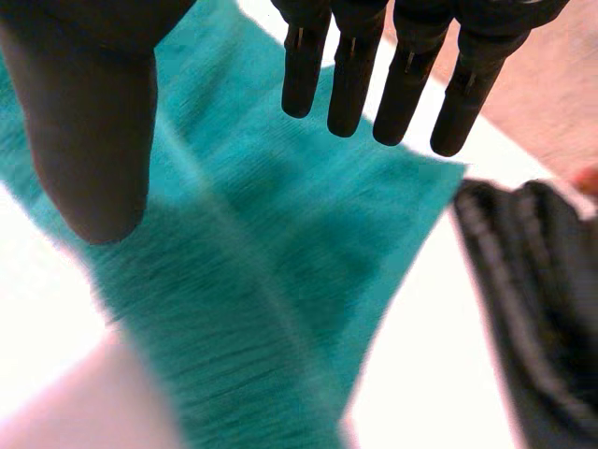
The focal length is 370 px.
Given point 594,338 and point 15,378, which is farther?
point 594,338

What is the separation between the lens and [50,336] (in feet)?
0.462

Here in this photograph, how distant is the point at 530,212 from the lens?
0.286 meters

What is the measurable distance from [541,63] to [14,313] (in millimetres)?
665

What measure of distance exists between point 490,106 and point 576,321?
0.462 meters

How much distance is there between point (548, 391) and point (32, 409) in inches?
9.72

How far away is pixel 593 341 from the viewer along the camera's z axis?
8.08 inches

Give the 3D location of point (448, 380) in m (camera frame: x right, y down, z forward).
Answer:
(0.087, 0.090, 0.208)

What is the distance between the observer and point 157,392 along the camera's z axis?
0.143 metres

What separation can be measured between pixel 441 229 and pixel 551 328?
0.105 meters

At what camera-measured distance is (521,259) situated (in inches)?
10.49

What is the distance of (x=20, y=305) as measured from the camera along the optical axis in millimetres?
144

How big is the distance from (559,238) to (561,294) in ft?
0.140

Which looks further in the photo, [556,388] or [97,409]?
[556,388]

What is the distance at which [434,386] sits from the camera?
201 millimetres

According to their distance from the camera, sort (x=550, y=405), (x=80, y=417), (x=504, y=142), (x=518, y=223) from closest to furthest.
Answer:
1. (x=80, y=417)
2. (x=550, y=405)
3. (x=518, y=223)
4. (x=504, y=142)

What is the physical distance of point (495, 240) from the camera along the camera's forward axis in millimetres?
287

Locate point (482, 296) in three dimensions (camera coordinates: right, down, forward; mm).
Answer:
(135, 55, 265)

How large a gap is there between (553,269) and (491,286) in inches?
1.60

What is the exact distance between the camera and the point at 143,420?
0.136m

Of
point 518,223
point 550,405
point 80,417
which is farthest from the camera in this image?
point 518,223

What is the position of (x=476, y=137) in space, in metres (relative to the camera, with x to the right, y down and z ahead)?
(0.252, -0.117, 0.512)

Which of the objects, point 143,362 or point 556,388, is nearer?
point 143,362
